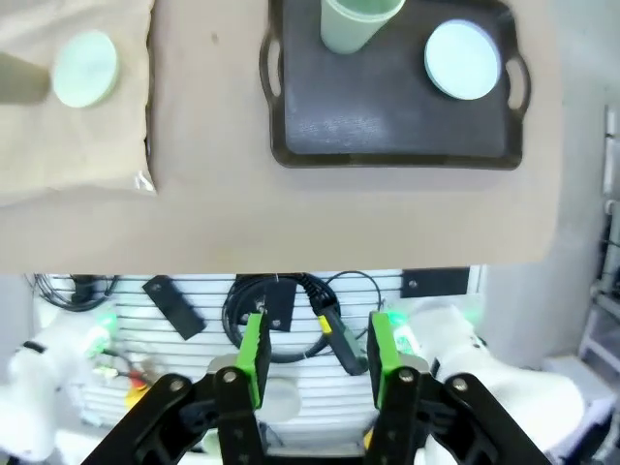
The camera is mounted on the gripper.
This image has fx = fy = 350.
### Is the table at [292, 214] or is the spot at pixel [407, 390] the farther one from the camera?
table at [292, 214]

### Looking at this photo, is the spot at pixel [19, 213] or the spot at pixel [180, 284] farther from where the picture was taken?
spot at pixel [180, 284]

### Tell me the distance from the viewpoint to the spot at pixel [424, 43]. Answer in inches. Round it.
18

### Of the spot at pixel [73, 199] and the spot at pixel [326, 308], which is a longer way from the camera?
spot at pixel [326, 308]

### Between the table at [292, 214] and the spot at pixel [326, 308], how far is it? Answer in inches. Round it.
9

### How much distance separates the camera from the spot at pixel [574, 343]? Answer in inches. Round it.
67

